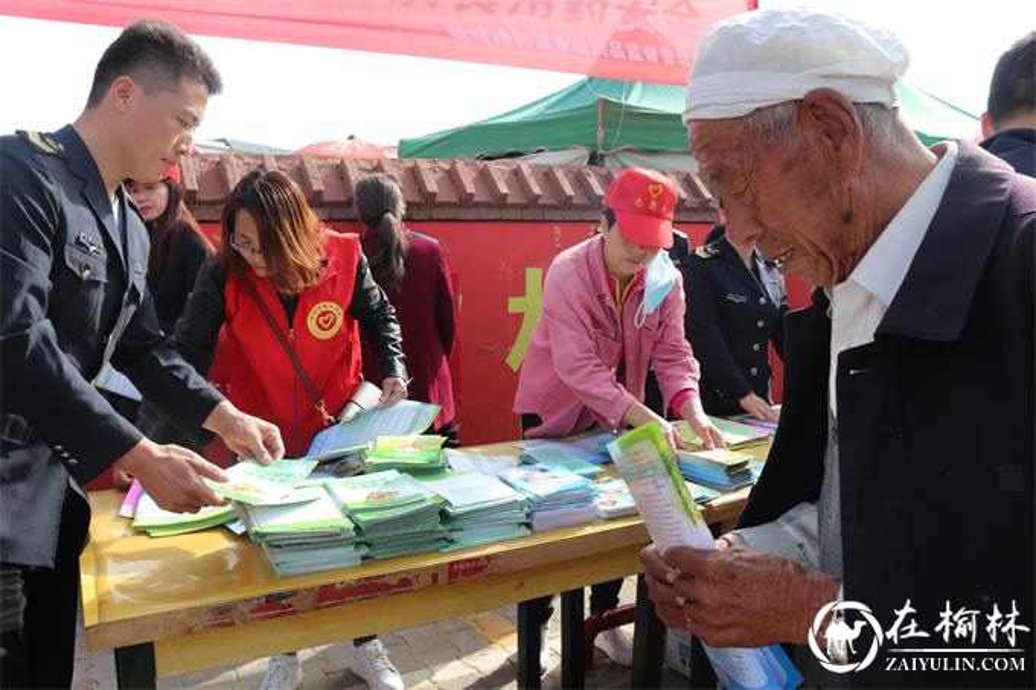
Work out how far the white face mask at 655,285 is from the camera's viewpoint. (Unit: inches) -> The white face mask at 655,285 appears at a camera distance of 92.6 in.
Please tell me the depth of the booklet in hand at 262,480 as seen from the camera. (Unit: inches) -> Relative to the camera, the booklet in hand at 262,480 sits at a depth of 67.3 in.
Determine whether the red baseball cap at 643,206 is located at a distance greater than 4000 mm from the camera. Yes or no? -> no
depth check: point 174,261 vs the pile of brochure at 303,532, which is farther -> For point 174,261 versus the pile of brochure at 303,532, the deeper object is point 174,261.
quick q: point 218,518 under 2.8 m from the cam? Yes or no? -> yes
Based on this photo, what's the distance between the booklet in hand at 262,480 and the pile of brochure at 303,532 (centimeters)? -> The distance separating the booklet in hand at 262,480 and the pile of brochure at 303,532 is roughly 23.7 cm.
